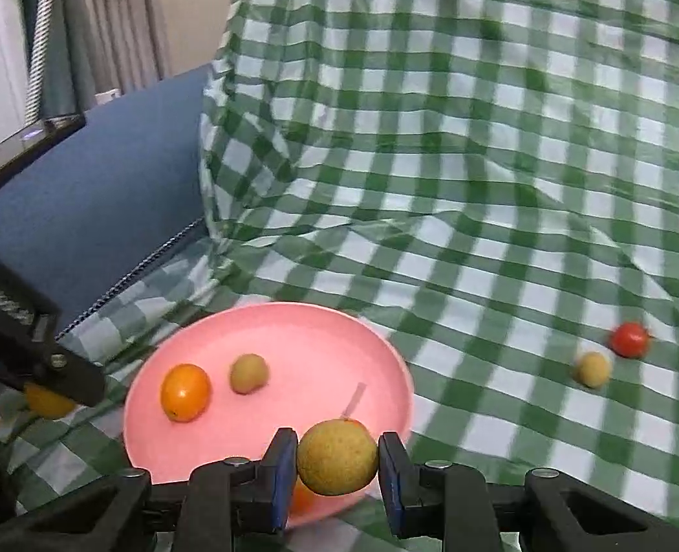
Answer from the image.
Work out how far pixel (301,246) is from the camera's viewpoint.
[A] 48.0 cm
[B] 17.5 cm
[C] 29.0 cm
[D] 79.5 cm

[A]

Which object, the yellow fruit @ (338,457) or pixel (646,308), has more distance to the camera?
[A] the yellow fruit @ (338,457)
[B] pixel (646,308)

[B]

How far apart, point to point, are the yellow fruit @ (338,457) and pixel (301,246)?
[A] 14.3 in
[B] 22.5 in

[A]

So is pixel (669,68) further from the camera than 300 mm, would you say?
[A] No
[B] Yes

[B]

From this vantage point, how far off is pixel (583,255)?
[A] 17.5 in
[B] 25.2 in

[A]

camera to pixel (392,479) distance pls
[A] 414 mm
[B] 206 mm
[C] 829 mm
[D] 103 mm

[D]

